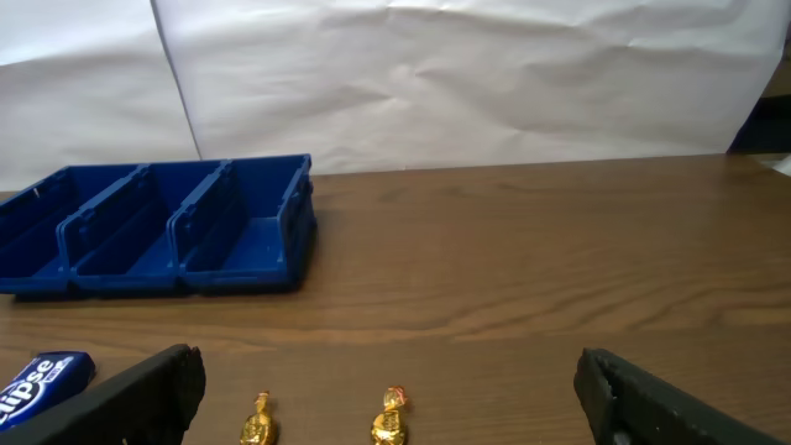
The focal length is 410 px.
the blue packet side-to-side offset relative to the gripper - 24.0 cm to the left
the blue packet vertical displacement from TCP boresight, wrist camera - 15.3 cm down
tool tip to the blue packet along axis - 12.1 cm
